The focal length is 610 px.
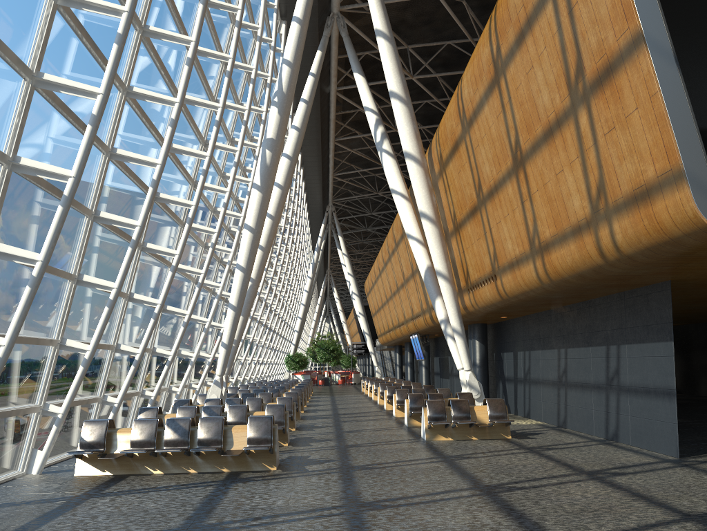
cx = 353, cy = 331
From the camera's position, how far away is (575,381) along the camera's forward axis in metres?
14.5

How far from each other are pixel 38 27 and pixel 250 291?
11913 mm

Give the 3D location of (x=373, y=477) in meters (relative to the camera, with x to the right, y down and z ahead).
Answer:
(0.30, 2.19, 9.17)

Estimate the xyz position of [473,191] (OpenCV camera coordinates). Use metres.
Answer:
(2.81, -3.27, 14.20)

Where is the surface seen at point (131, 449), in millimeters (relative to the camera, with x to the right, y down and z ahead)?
(-3619, 1911, 9923)

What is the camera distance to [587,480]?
28.2 ft

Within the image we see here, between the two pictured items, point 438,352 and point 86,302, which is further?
point 438,352

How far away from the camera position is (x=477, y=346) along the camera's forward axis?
21.3 m

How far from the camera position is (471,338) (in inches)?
862

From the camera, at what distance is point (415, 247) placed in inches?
784

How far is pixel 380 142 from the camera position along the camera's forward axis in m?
20.9

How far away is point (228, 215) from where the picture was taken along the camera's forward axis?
18564mm

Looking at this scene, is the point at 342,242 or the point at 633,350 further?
the point at 342,242

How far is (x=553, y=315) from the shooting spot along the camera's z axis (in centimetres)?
1583

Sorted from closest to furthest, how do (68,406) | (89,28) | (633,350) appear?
(89,28), (68,406), (633,350)

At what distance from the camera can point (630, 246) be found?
834 centimetres

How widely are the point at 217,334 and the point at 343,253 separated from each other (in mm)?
26308

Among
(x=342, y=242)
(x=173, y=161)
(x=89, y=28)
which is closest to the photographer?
(x=89, y=28)

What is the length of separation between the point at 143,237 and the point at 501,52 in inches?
314

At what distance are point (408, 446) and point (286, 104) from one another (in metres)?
9.87

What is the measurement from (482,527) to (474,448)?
19.2ft

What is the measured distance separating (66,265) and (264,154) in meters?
8.03

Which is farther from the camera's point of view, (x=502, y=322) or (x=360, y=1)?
(x=360, y=1)
